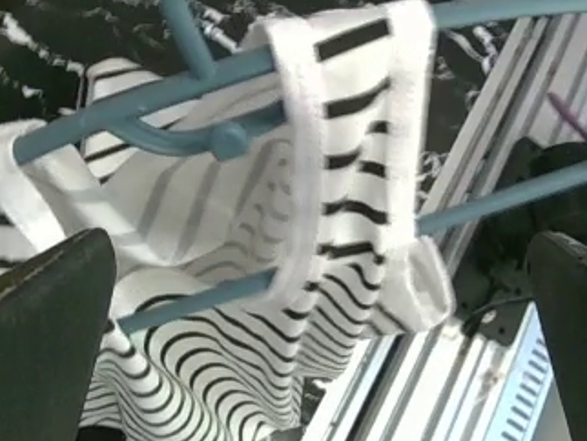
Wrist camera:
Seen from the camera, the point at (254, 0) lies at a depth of 63.5 cm.
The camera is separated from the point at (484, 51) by 70.3 cm.
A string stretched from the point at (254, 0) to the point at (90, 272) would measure 54.1 cm.
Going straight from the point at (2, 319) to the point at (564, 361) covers 9.5 cm.
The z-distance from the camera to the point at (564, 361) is 13.1 cm.
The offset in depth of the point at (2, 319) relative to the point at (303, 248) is -13.1 cm.
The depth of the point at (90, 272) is 13.6 cm.
